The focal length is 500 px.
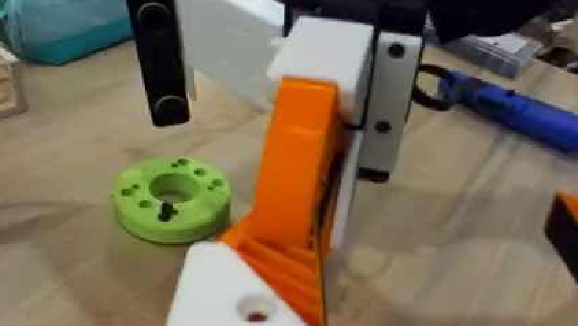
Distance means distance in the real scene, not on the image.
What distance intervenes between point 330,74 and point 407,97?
7.6 centimetres

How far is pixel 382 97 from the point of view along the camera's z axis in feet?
0.75

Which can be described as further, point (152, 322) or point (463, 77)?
point (463, 77)

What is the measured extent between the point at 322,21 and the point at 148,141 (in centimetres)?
30.9

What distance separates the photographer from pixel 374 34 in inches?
8.39

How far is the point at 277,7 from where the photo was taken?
267mm

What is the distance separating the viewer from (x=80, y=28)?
56.7 centimetres

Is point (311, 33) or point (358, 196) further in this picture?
point (358, 196)

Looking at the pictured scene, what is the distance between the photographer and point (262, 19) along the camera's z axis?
25.9 cm

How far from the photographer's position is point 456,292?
0.38 m

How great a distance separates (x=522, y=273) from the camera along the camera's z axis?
1.349 feet

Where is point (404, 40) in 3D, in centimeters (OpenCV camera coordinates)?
(5.0, -5.2, 21.3)

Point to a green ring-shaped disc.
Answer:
[173,197]

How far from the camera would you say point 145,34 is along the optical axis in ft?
1.01

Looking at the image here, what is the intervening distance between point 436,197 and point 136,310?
0.29 meters

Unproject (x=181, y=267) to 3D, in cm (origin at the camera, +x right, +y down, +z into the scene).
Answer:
(-7.6, 7.5, 35.7)

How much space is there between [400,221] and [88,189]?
264mm
